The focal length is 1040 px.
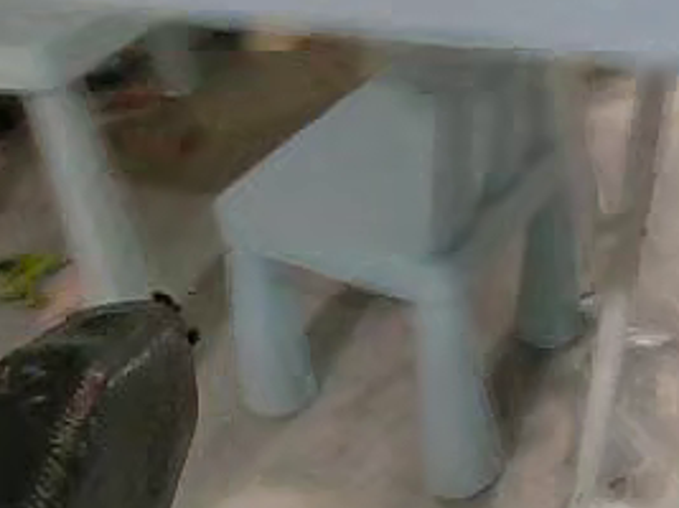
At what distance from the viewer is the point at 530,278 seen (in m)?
1.159

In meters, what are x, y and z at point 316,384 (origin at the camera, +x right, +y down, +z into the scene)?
(-0.027, 0.159, 1.247)

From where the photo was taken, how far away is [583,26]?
28.4 cm

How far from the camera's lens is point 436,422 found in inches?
40.13

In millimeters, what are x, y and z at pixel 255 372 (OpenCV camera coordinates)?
(-95, 135, 1177)

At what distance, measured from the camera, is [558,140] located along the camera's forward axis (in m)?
1.046

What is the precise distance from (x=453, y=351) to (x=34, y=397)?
90.2cm

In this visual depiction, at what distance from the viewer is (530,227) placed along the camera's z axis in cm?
111.8

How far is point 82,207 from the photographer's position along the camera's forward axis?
41.37 inches

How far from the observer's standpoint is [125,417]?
0.080 meters

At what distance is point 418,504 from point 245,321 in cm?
27.3

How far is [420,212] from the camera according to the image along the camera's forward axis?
97.3 cm

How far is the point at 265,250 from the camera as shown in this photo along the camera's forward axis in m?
1.055

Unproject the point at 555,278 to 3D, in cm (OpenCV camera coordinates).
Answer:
(24.2, 2.7, 114.3)
